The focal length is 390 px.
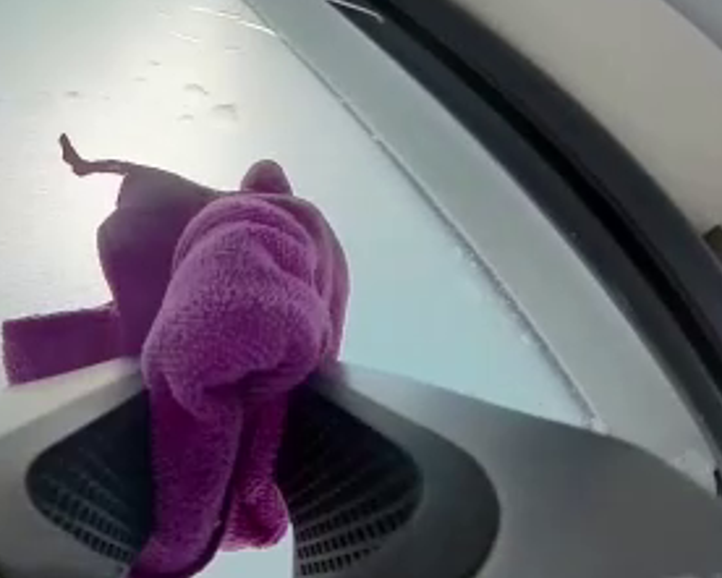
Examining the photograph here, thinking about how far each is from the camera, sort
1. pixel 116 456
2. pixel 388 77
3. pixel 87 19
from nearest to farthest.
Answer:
pixel 116 456, pixel 87 19, pixel 388 77

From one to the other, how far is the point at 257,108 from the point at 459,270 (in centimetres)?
16.5

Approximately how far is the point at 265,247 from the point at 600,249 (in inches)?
7.61

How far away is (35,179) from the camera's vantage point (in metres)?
0.117

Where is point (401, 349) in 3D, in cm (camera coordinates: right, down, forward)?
(1.9, 2.8, 19.6)

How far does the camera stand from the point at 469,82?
9.01 inches

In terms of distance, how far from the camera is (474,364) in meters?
0.223

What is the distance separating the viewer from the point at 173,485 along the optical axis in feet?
0.275

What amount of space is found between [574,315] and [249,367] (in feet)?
0.768

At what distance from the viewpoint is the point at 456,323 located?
0.232 metres

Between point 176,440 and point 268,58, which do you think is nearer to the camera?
point 176,440

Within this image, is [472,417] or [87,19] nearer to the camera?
[472,417]

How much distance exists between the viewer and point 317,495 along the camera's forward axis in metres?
0.096

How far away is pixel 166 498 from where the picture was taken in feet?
0.281

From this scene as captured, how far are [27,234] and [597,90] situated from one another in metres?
1.000

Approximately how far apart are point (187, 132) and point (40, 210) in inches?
3.59

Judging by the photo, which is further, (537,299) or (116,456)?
(537,299)

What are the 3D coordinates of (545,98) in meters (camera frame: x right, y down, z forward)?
(0.120, -0.108, 0.227)

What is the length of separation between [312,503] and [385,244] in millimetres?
155

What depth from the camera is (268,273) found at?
9.1cm

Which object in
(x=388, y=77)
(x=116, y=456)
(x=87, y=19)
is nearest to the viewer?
(x=116, y=456)

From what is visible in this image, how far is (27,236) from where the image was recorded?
0.108 metres

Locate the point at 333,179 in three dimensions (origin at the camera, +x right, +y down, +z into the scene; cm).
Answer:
(-1.5, -6.5, 23.3)
